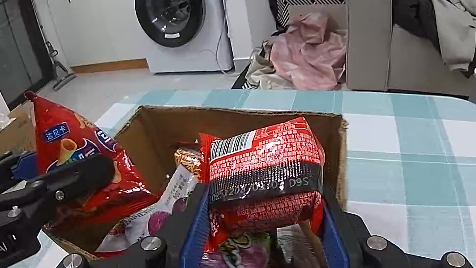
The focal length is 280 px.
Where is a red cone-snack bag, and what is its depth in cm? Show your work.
Position in the image: (266, 173)
Endpoints: (209, 191), (322, 173)
Apparent size = √((322 - 209)² + (191 - 173)²) = 114 px
Real size ≈ 4.9 cm
Distance from the camera = focal length · real size / apparent size = 280 · 4.9 / 114 = 12.0 cm
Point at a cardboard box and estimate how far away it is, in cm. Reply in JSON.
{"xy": [151, 136], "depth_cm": 28.7}
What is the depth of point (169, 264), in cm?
6.8
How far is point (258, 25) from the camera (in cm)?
204.8
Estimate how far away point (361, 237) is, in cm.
7.9
